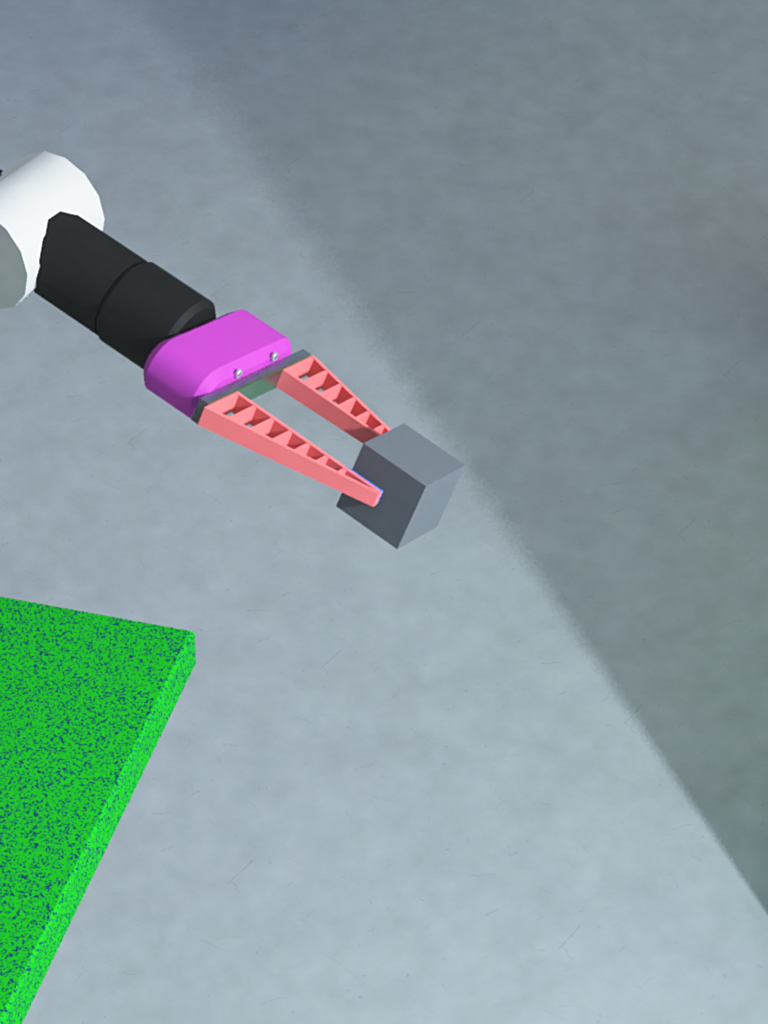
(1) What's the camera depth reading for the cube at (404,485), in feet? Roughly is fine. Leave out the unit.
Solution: 4
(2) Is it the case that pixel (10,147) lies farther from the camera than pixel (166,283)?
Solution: yes
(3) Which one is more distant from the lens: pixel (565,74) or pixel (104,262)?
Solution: pixel (565,74)
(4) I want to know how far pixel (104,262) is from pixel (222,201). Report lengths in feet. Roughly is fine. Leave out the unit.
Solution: 8
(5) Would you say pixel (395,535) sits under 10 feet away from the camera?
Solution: yes
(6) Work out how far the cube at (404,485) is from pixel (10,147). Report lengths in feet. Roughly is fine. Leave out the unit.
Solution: 9
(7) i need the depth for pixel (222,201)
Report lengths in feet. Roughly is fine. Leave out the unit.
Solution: 13
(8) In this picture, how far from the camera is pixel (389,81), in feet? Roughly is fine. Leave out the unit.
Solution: 14
